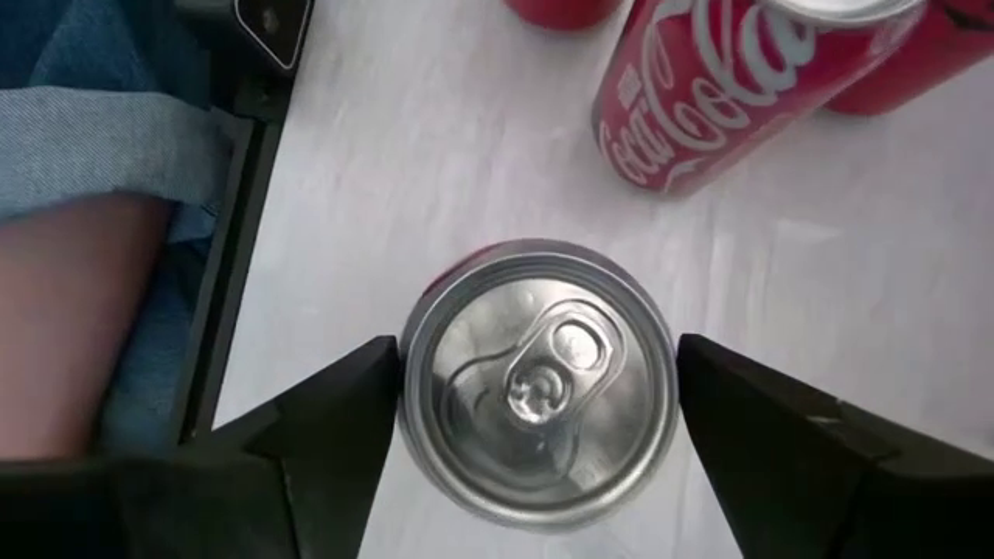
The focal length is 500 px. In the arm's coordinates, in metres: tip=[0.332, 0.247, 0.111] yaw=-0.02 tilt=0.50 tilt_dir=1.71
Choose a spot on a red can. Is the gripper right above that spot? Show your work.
Red can: pixel (951, 41)
Spot straight below the gripper: (545, 364)
Offset right in the picture ≈ 0.142 m
Offset up in the picture ≈ 0.109 m
Picture right, in the arm's axes = (cos(yaw), sin(yaw)) = (cos(-0.02), sin(-0.02)) = (1.000, -0.020)
Picture up, in the arm's axes = (-sin(yaw), cos(yaw)) = (0.020, 1.000)
Move = offset right × picture right + offset up × picture up = 0.142 × (1.000, -0.020) + 0.109 × (0.020, 1.000) = (0.144, 0.106) m
Target = tip + move = (0.332, 0.247) + (0.144, 0.106) = (0.476, 0.353) m
Length of the move = √(0.144² + 0.106²) = 0.179 m
Lined up (within 0.02 m)? 0.179 ≥ 0.02, so no
